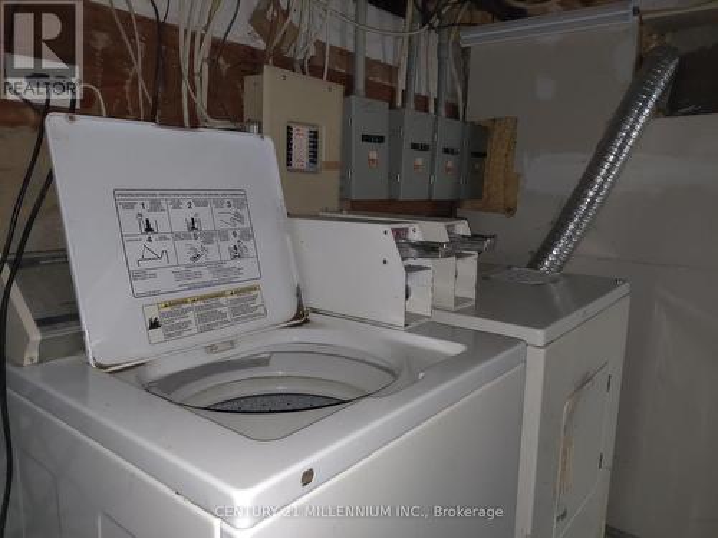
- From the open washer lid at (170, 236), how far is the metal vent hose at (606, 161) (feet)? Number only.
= 4.2
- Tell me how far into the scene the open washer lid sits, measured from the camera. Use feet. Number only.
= 4.8
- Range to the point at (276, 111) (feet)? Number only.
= 5.9
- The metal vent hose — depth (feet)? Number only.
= 7.0
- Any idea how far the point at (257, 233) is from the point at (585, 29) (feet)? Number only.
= 4.2
